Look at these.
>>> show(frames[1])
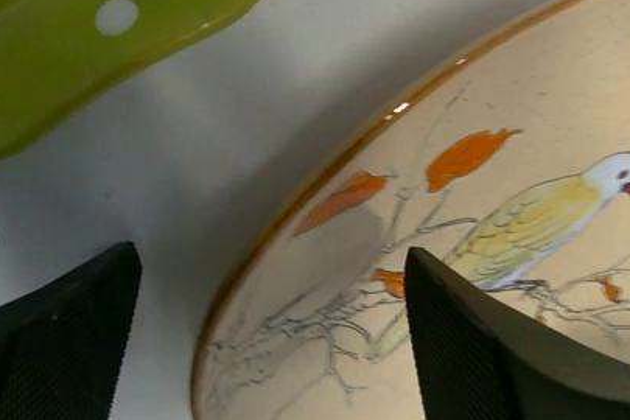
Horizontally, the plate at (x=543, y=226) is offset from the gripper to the right.
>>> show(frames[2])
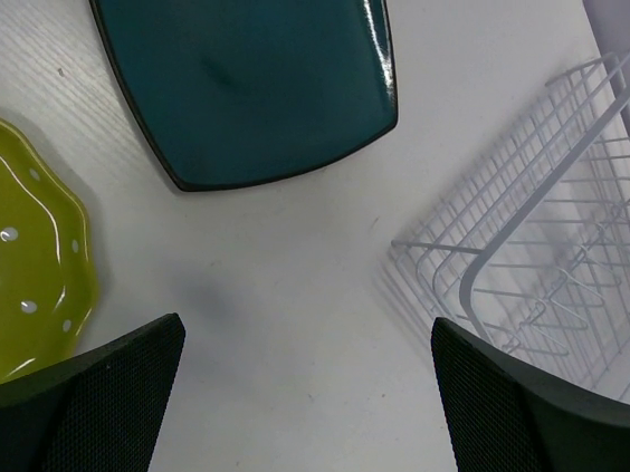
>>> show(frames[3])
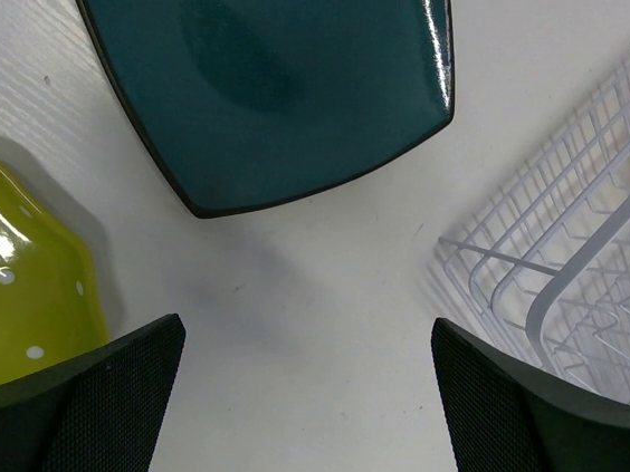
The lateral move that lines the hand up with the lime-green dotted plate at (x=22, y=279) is 139 mm to the left.
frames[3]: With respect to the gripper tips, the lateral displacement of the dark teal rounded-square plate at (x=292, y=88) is 11 mm to the left.
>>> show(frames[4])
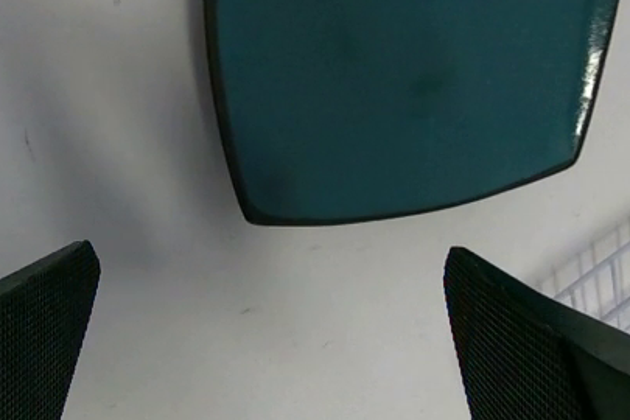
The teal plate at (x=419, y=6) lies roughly 127 mm from the fingertips.
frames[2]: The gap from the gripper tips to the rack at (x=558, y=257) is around 430 mm.
